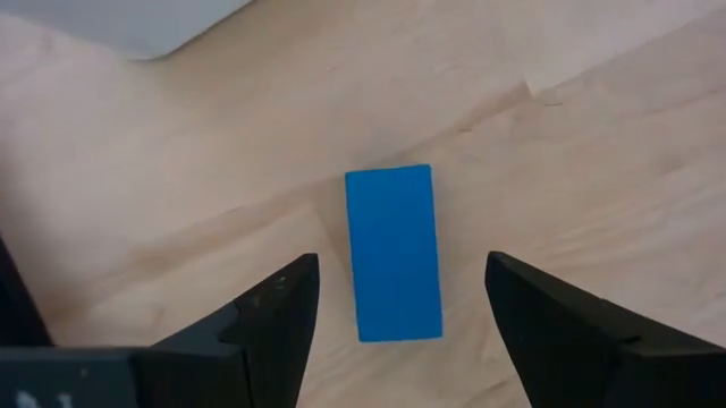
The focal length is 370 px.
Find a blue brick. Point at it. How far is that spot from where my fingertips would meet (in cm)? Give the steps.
Where the fingertips would meet: pixel (400, 271), depth ≈ 11.0 cm
Blue brick: pixel (391, 252), depth ≈ 12.1 cm
Forward = object depth - fingertip depth = 12.1 - 11.0 = 1.1 cm
Right of the fingertips ≈ -0.2 cm
Down from the fingertips ≈ -0.4 cm
Distance = √(forward² + right² + down²) = √(1.1² + (-0.2)² + (-0.4)²) = 1.2 cm
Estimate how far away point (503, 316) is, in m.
0.09
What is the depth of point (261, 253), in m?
0.14
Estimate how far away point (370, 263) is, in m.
0.12
